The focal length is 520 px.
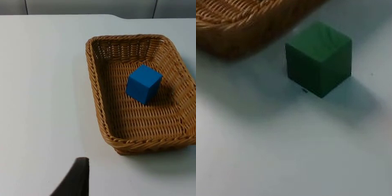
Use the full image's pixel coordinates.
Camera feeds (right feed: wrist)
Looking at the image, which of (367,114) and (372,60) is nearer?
(367,114)

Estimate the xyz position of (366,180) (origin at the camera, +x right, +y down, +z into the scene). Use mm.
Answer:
(67, 75, 467)

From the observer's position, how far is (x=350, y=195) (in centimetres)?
45.6

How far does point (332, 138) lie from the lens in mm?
502

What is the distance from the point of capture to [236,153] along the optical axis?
1.619 feet

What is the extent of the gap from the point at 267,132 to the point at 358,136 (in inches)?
3.53

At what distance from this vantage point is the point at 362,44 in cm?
59.9

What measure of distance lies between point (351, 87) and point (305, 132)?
0.080 meters

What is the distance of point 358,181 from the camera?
466 millimetres

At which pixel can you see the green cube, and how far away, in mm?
(319, 58), 508 mm

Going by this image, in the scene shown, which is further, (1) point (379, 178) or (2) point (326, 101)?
(2) point (326, 101)

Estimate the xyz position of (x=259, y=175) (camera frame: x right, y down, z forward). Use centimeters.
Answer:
(-3.2, 7.1, 47.5)

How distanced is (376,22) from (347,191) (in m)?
0.248

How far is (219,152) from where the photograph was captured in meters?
0.496

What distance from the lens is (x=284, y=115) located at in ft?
1.725

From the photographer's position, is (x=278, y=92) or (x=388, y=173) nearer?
(x=388, y=173)

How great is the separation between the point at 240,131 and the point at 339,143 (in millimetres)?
99

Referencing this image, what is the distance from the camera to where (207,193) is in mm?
464

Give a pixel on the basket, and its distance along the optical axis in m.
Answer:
[210,29], 0.516 m
